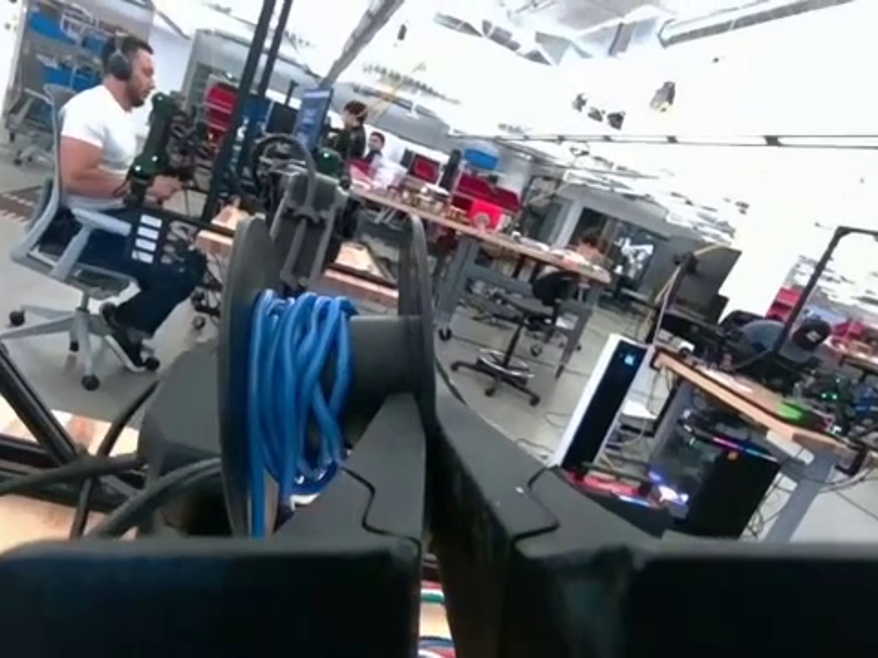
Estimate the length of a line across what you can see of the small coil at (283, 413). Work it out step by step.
Physical size ~ 1.9 cm
Edge pixels: (246, 412), (340, 417)
Size in the image = sqrt((340 - 246)**2 + (417 - 412)**2) = 94 px
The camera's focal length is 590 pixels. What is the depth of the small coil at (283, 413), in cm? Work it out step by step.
Depth = focal length * physical size / size in the image = 590 * 1.9 / 94 = 11.9 cm
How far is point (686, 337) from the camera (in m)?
3.421
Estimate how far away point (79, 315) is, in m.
2.455
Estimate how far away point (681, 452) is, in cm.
311.2
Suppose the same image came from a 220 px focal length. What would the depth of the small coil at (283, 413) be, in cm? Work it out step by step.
Depth = focal length * physical size / size in the image = 220 * 1.9 / 94 = 4.4 cm
